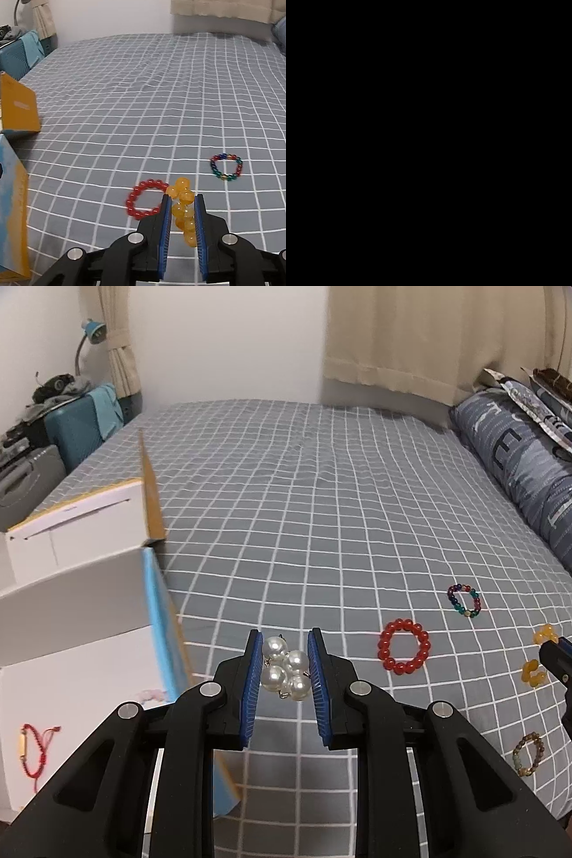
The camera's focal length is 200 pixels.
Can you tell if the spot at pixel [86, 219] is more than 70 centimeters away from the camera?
no
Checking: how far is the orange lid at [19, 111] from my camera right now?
39.0 centimeters
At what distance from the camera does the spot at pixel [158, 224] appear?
8.5 centimeters
